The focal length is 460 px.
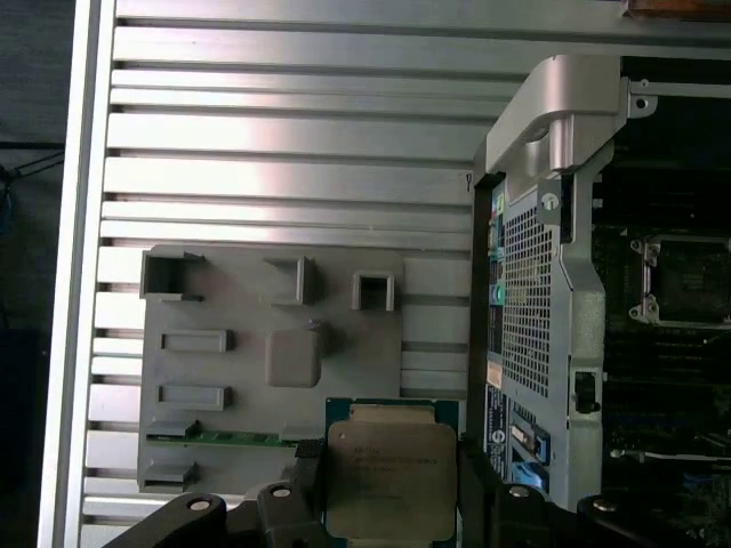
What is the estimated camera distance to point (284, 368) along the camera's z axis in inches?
9.55

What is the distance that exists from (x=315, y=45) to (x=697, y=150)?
1.034ft

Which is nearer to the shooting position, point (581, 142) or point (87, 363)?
point (581, 142)

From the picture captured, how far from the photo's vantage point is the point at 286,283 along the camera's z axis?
385mm

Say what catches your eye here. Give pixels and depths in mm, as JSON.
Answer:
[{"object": "cpu", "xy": [388, 480], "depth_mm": 148}]

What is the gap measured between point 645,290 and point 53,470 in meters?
0.52

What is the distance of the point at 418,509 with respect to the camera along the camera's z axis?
0.483 feet

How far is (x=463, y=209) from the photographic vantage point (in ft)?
1.30

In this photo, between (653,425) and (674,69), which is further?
(653,425)

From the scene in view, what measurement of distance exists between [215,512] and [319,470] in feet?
0.13

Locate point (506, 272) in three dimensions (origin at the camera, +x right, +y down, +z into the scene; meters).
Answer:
(0.104, -0.005, 0.330)

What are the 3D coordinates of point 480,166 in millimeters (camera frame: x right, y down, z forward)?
(92, -89, 357)

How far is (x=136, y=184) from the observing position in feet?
1.30

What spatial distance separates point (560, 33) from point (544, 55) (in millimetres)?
26

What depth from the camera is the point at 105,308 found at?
0.39 meters

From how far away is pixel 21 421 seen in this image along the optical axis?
118.4 centimetres

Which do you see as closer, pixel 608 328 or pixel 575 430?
pixel 575 430

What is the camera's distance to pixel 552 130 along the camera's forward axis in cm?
23.5
